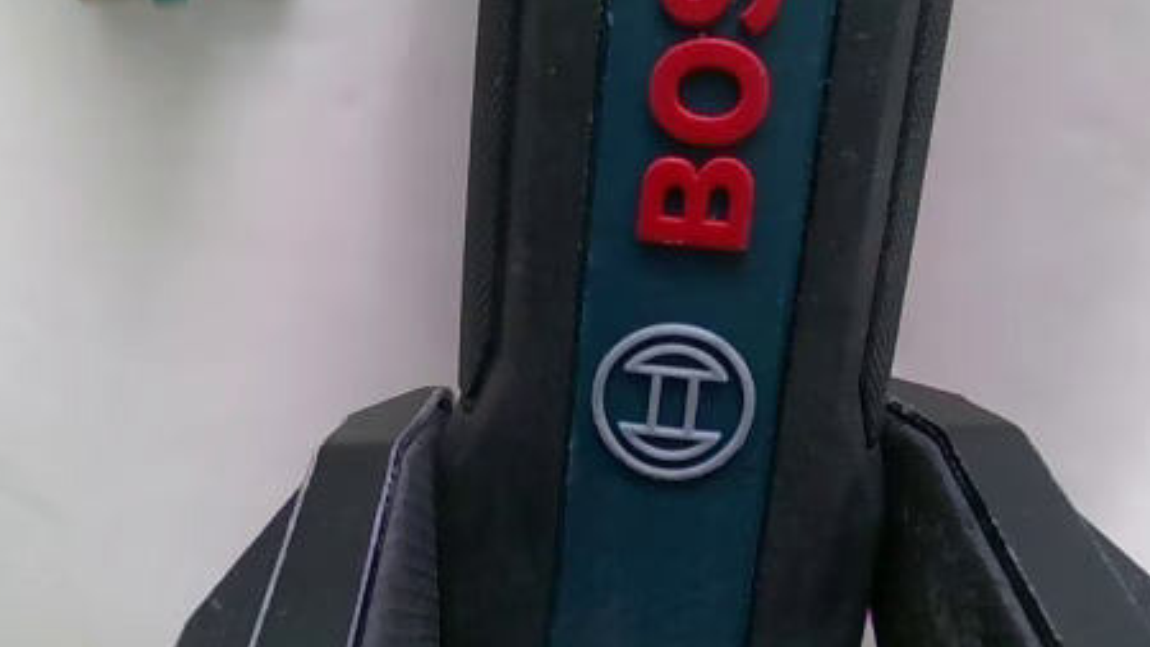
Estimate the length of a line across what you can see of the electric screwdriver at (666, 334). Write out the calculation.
Actual size ≈ 3.4 cm
Opposite edges: (462, 318), (890, 353)
Size in the image = √((890 - 462)² + (353 - 318)²) = 429 px
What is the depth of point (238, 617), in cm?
6.5
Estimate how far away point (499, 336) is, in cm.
7.9
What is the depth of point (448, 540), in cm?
8.6
